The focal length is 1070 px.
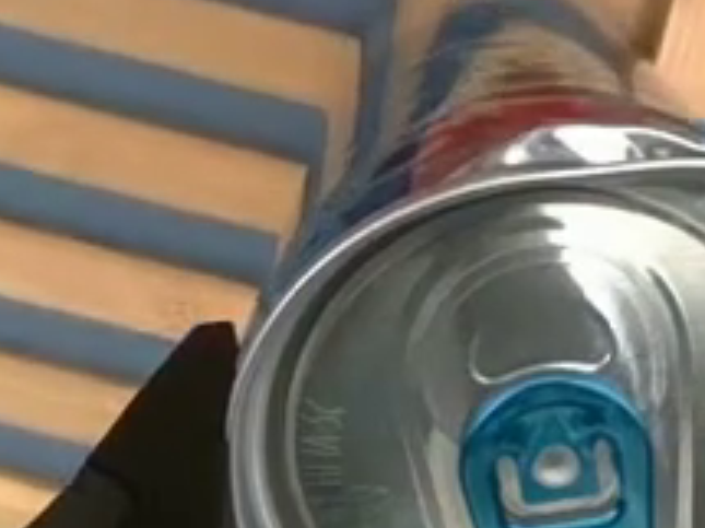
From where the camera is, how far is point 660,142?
7.4cm

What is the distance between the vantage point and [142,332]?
0.226m

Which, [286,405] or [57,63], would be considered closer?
[286,405]

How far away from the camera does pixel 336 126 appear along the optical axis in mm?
214

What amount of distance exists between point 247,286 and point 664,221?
0.153 metres

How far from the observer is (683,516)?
0.263ft

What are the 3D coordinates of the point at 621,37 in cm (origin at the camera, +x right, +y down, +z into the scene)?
(5.3, -4.4, 20.4)

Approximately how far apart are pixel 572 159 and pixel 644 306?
1.3 centimetres

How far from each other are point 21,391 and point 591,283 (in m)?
0.178

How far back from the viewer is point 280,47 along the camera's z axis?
0.213 m

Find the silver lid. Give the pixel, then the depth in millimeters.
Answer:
[552, 470], 77 millimeters

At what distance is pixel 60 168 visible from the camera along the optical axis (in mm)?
222

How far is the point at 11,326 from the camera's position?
0.229 m

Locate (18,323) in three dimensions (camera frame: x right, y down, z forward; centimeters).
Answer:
(-6.8, 1.2, 22.9)

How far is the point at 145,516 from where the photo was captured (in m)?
0.073

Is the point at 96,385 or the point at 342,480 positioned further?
the point at 96,385
